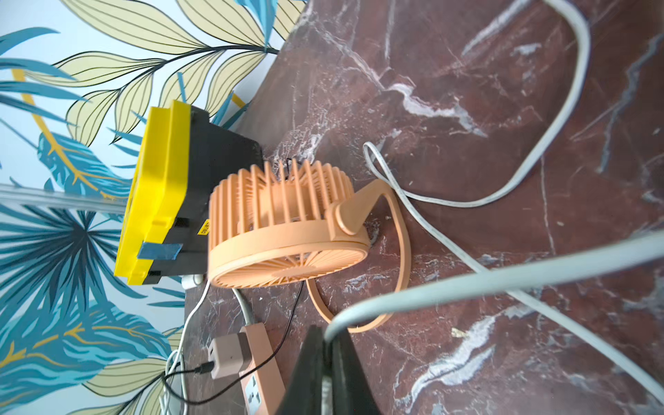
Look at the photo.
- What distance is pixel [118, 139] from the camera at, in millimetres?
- around 586 millimetres
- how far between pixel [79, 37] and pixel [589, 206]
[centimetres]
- around 70.7 centimetres
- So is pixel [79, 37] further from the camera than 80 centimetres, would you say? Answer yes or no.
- no
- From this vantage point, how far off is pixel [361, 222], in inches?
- around 6.4 inches
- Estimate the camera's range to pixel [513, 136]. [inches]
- around 6.4 inches
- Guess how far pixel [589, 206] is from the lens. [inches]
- around 5.2 inches
